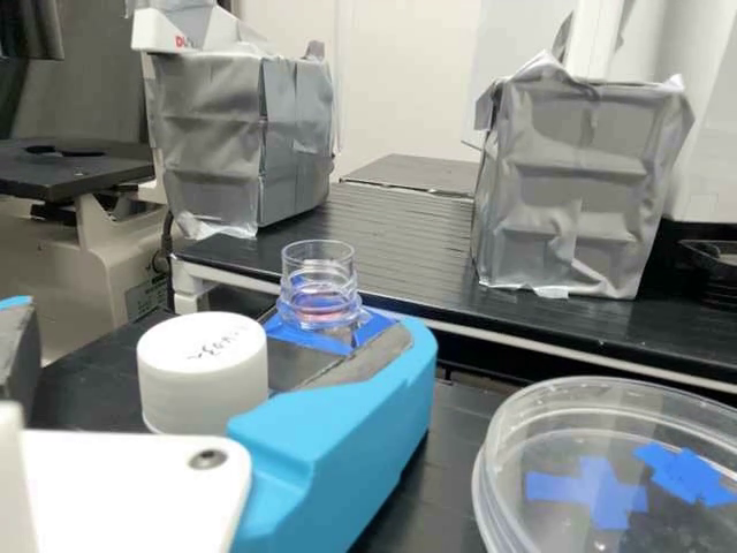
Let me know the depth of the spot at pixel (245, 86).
12.6 inches
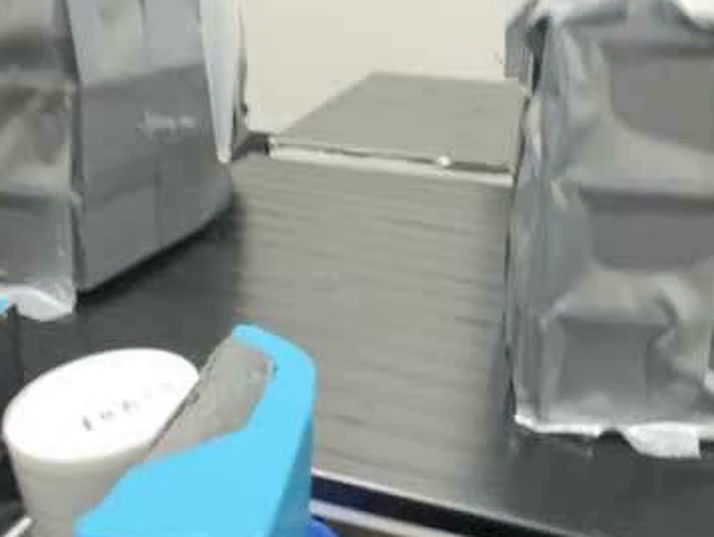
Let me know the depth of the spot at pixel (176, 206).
13.5 inches
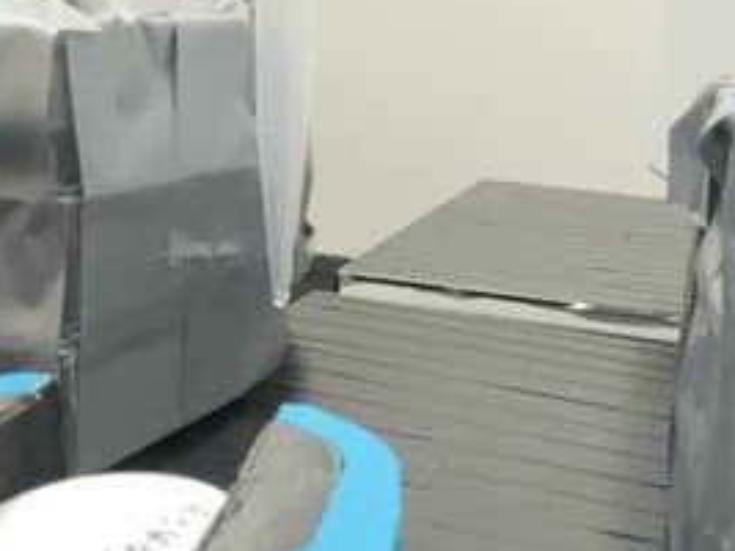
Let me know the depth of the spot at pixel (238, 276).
13.6 inches
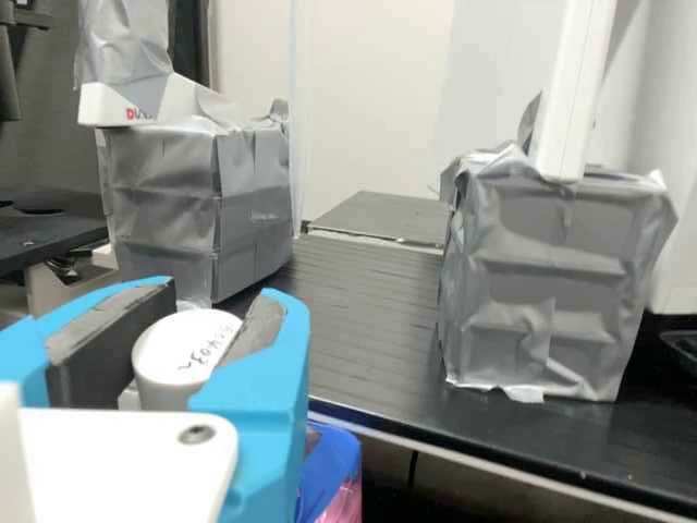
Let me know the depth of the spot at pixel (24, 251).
13.1 inches
